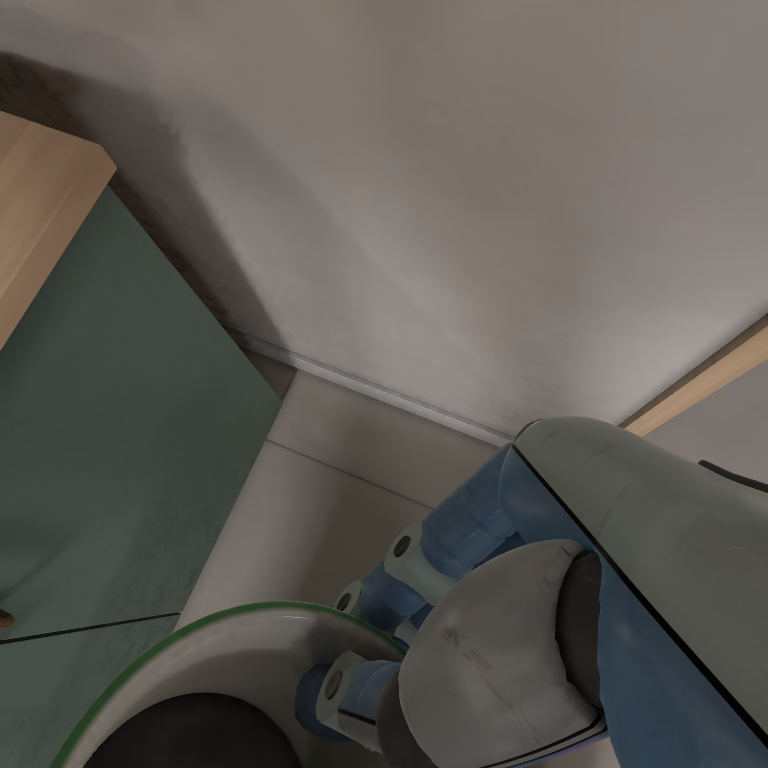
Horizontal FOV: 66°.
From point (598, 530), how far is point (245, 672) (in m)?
0.12

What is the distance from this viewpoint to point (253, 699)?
7.01 inches

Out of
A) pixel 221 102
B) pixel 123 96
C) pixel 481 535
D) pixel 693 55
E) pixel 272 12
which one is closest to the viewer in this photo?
pixel 481 535

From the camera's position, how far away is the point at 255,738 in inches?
7.05

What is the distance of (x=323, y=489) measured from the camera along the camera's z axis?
1265 mm

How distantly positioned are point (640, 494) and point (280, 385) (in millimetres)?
1295

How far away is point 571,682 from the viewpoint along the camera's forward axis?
0.07 m

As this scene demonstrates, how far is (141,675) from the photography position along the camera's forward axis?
0.326ft

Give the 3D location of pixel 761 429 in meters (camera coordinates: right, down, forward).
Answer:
(0.797, 0.096, 1.248)

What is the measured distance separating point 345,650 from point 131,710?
6.0 centimetres

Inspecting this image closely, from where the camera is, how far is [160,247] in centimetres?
100.2

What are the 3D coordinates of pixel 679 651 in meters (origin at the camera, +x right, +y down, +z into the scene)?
(0.028, 0.025, 0.055)

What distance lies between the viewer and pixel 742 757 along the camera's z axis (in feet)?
0.15

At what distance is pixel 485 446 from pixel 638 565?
1227mm

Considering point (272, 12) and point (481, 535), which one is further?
point (272, 12)

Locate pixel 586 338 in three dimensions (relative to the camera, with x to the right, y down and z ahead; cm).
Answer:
(23.6, -5.3, 69.0)

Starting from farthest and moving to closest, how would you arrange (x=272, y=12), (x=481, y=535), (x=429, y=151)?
(x=429, y=151) > (x=272, y=12) > (x=481, y=535)

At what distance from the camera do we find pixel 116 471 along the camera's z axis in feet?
2.40

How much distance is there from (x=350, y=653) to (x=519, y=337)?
67.3cm

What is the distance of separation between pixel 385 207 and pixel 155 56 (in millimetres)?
247

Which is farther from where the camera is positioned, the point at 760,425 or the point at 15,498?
the point at 760,425

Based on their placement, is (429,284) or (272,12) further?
(429,284)

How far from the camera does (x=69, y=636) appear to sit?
77.0 cm
